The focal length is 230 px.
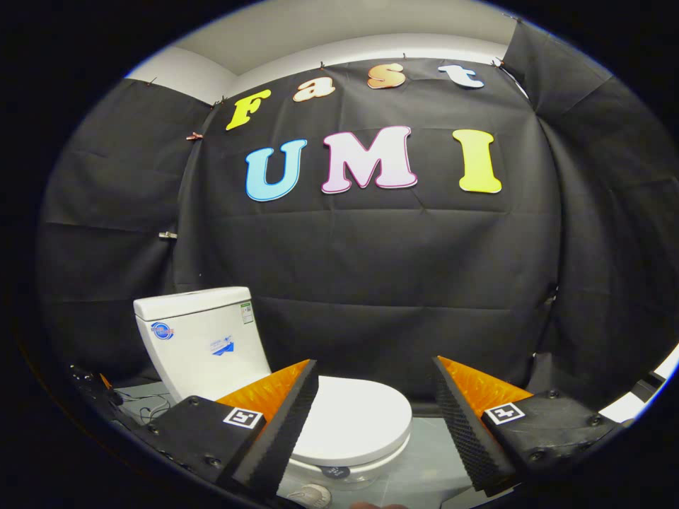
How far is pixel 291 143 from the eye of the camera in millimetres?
954

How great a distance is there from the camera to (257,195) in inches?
38.73

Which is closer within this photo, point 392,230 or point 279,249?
point 392,230

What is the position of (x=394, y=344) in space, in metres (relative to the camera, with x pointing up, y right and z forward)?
(-0.364, 0.184, 0.740)

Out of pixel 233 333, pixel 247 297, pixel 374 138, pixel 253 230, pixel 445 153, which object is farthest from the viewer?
pixel 253 230

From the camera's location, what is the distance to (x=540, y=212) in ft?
1.88

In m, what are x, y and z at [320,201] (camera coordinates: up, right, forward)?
(0.231, -0.076, 0.870)

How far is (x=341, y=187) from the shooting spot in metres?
0.85

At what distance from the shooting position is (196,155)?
1172 millimetres

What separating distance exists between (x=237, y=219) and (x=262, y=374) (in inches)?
30.22

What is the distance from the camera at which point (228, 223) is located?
3.379ft

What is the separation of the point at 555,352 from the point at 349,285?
0.82 meters

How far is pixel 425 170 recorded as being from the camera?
744 mm

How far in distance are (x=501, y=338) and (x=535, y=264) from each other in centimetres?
32.1

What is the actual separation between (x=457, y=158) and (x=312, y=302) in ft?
2.69

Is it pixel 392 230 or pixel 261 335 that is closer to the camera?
pixel 392 230

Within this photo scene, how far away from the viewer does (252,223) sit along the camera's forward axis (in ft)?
3.20

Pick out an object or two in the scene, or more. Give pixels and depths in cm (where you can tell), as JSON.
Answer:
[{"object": "toilet lid", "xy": [358, 417]}, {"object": "white tank", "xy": [199, 339], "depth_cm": 43.1}]
